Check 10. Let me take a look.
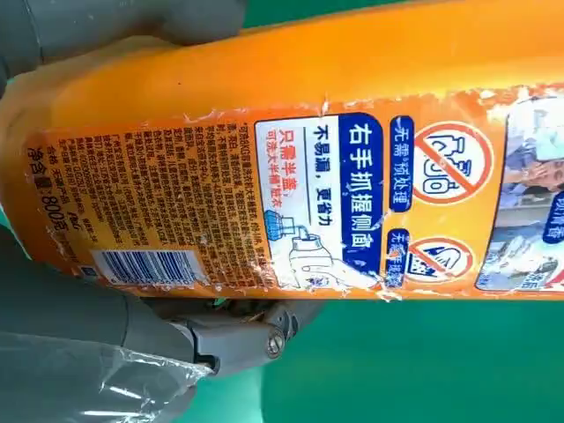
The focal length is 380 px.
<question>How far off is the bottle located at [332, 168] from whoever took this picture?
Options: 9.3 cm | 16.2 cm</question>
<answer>9.3 cm</answer>
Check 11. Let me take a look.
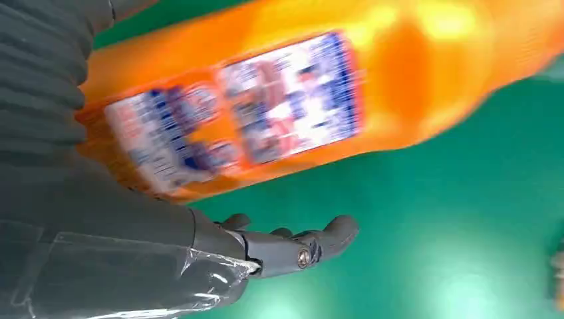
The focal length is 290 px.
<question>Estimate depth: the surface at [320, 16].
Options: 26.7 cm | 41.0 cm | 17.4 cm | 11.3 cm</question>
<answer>11.3 cm</answer>
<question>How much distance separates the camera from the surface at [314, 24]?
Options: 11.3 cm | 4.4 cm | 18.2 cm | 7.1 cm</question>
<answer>11.3 cm</answer>
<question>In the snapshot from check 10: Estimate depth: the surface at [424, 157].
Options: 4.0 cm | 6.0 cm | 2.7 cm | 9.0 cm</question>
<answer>9.0 cm</answer>
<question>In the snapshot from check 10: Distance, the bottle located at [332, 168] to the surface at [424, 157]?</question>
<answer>2.0 cm</answer>
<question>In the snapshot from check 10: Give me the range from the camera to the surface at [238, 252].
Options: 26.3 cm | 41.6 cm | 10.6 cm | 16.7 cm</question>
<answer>10.6 cm</answer>
